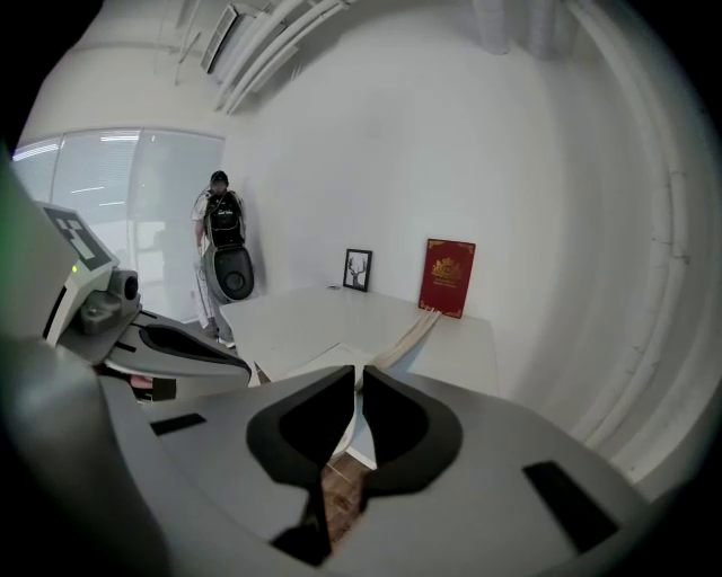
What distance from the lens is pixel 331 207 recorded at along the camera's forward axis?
89.1 centimetres

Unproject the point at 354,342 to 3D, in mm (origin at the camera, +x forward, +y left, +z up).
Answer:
(400, 20, -140)

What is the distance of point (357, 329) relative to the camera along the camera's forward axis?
46.4cm

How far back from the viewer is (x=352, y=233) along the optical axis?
0.836 metres

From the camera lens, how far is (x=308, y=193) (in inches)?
38.52

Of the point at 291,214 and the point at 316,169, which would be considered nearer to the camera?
the point at 316,169

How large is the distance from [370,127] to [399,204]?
1.492 ft

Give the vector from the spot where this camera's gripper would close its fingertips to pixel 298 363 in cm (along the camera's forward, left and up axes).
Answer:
(20.0, 12.0, -10.3)

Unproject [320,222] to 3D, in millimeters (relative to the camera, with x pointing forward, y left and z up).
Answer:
(951, 247, 362)

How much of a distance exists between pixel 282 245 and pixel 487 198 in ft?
4.201

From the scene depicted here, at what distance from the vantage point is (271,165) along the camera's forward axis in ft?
3.977

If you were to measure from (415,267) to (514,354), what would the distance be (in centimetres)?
51.9

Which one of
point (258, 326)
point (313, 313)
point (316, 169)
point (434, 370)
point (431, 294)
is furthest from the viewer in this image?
point (316, 169)

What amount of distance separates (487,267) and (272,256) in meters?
1.455

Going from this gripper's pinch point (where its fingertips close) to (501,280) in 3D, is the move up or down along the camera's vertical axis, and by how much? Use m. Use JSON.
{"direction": "up", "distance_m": 0.068}

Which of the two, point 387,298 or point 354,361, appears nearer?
point 354,361

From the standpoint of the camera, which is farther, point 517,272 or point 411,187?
point 411,187

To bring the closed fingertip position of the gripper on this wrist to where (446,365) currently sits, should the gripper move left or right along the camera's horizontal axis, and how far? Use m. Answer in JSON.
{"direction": "right", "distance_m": 0.185}

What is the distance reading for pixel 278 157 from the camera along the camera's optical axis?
1.137 m

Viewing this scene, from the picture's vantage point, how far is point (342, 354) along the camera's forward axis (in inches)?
13.74

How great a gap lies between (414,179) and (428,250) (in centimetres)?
30.4

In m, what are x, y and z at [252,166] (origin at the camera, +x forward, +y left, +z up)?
(1.460, 1.222, 1.304)

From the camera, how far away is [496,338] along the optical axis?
1.713ft

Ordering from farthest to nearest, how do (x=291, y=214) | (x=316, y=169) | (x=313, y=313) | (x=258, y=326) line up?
(x=291, y=214)
(x=316, y=169)
(x=313, y=313)
(x=258, y=326)

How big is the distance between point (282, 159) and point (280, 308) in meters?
1.261

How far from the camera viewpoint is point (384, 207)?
717 millimetres

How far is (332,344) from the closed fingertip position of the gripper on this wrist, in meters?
0.297
